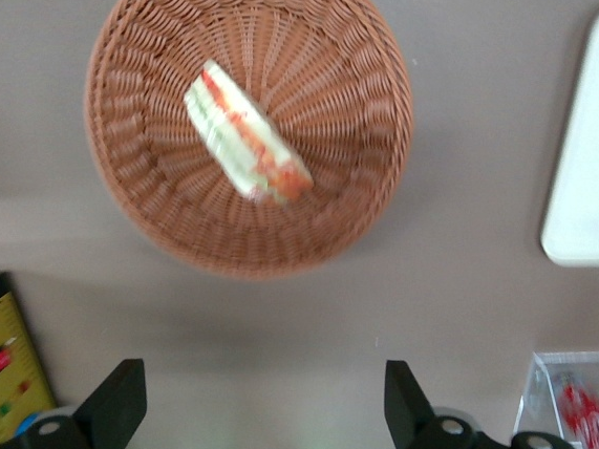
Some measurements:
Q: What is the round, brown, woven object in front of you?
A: It is a basket.
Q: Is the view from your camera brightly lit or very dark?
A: Fairly bright, with soft shadows
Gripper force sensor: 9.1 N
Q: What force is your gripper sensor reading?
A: 9.1 N
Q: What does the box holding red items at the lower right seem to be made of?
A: Clear plastic
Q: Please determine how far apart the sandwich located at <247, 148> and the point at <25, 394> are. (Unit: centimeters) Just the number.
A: 43.1
